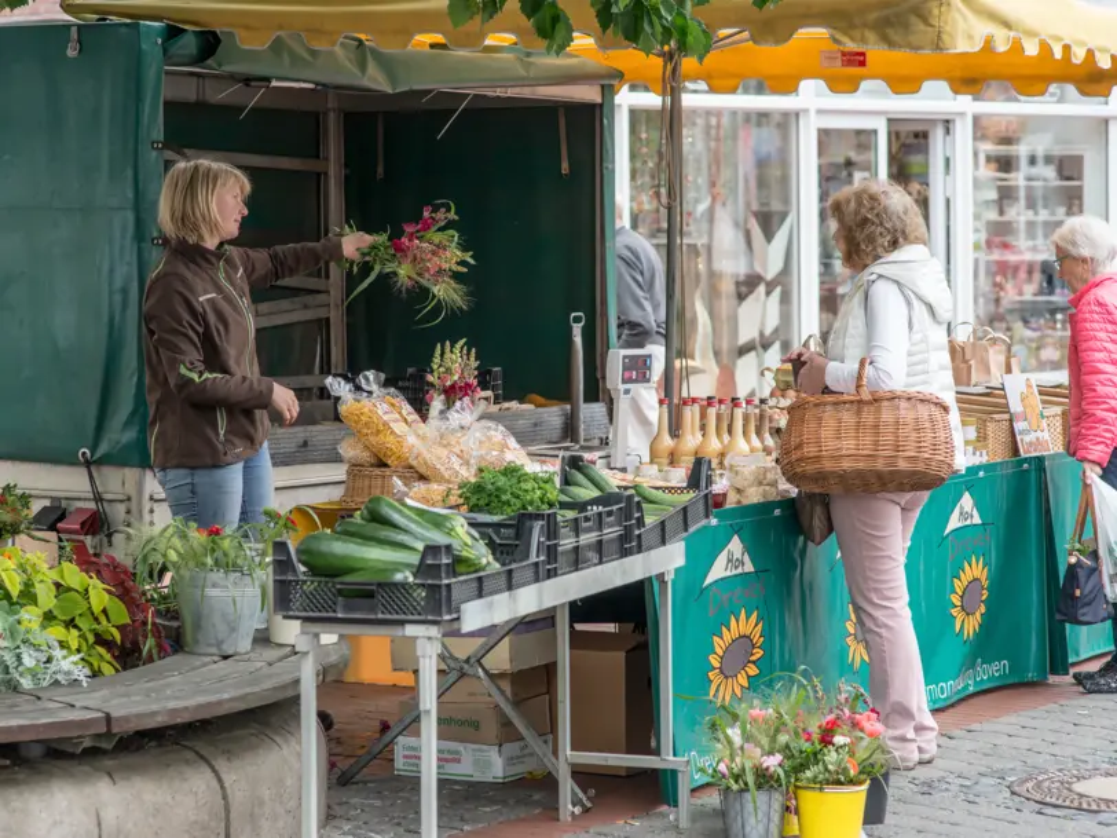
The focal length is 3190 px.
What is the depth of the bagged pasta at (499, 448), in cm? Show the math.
Endpoints: (469, 460), (530, 460)
Real span: about 21.1 cm
Span in the image = 530 - 469 = 61 px
Depth = focal length * real span / span in the image = 3190 * 21.1 / 61 = 1103.4 cm
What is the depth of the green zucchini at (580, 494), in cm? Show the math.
Endpoints: (560, 492), (600, 495)
Real span: about 11.7 cm
Span in the image = sqrt((600 - 560)^2 + (495 - 492)^2) = 40 px
Depth = focal length * real span / span in the image = 3190 * 11.7 / 40 = 933.1 cm
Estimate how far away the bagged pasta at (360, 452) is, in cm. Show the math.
Endpoints: (346, 435), (380, 466)
Real span: about 16.0 cm
Span in the image = sqrt((380 - 346)^2 + (466 - 435)^2) = 46 px
Depth = focal length * real span / span in the image = 3190 * 16.0 / 46 = 1109.6 cm
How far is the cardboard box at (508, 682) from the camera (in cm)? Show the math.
Endpoints: (438, 685), (548, 680)
Real span: about 37.0 cm
Span in the image = sqrt((548 - 438)^2 + (685 - 680)^2) = 110 px
Depth = focal length * real span / span in the image = 3190 * 37.0 / 110 = 1073.0 cm
